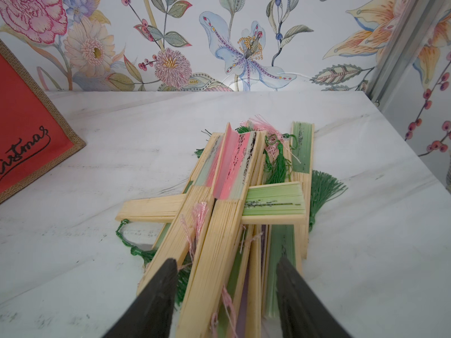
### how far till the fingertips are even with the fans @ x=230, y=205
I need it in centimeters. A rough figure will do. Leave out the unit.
8

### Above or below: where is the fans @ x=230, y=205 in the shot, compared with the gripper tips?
above

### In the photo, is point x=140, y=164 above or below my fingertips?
above

